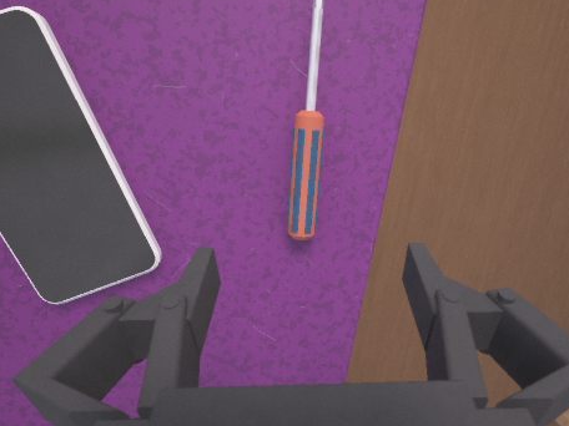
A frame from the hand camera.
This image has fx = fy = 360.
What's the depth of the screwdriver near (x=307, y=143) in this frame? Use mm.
About 200 mm.
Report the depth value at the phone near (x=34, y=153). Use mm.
The phone near (x=34, y=153) sits about 202 mm away.
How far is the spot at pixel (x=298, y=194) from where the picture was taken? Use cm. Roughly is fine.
Approximately 21 cm.
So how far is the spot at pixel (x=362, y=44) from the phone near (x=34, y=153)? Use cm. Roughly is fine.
~19 cm
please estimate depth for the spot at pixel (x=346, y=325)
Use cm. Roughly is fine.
The camera is 25 cm from the spot at pixel (x=346, y=325).
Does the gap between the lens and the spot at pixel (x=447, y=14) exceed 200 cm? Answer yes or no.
no
